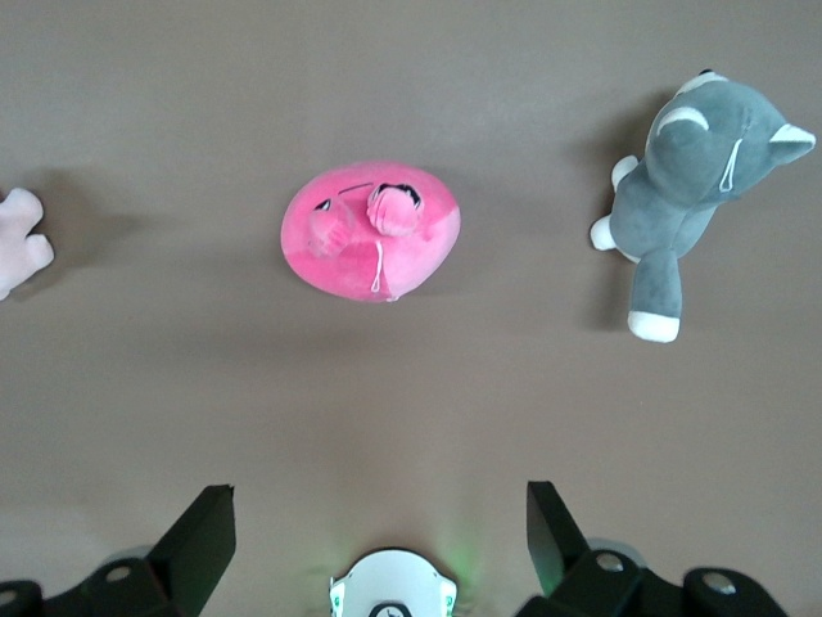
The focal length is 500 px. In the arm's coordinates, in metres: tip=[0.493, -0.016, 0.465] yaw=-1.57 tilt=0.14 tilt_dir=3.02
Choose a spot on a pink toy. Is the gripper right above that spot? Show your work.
Pink toy: at (369, 228)
Spot straight below the gripper: (405, 280)
Gap right in the picture: about -0.032 m
Gap up in the picture: about 0.057 m
Picture right, in the arm's axes = (cos(yaw), sin(yaw)) = (cos(-1.57), sin(-1.57)) = (0.001, -1.000)
Picture up, in the arm's axes = (-sin(yaw), cos(yaw)) = (1.000, 0.001)
Move = gap right * picture right + gap up * picture up = -0.032 * (0.001, -1.000) + 0.057 * (1.000, 0.001) = (0.057, 0.032) m
Goal = tip + move = (0.493, -0.016) + (0.057, 0.032) = (0.550, 0.016) m
Distance to move = sqrt(0.057^2 + 0.032^2) = 0.065 m
Lined up (within 0.02 m)? 0.065 >= 0.02, so no
